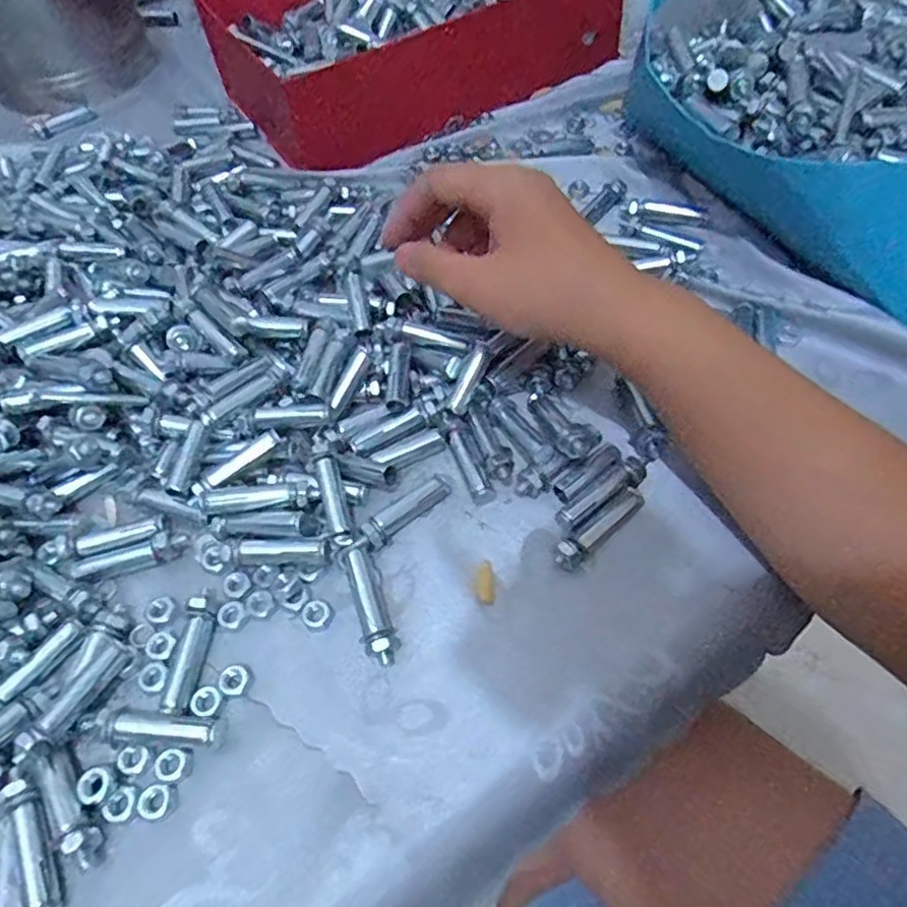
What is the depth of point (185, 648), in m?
0.286
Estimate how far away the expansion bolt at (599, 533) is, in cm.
30.9
